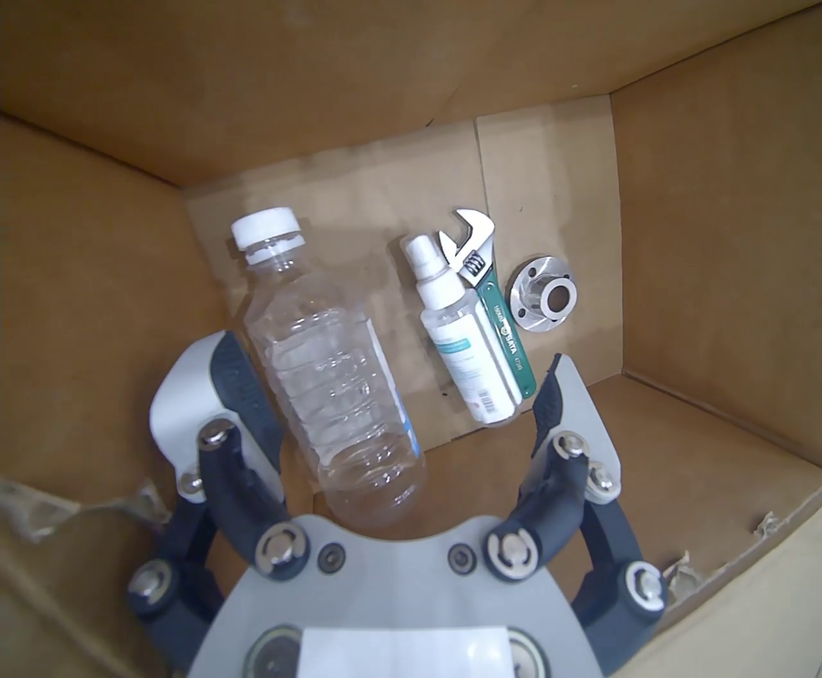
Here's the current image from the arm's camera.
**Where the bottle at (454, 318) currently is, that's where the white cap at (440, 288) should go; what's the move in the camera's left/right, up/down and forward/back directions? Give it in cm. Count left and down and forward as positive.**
-0.9, 1.7, 0.4

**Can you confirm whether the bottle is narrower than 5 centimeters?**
yes

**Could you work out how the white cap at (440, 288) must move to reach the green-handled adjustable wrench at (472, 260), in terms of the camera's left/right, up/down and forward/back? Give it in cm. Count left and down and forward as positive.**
-2.0, -1.9, 0.7

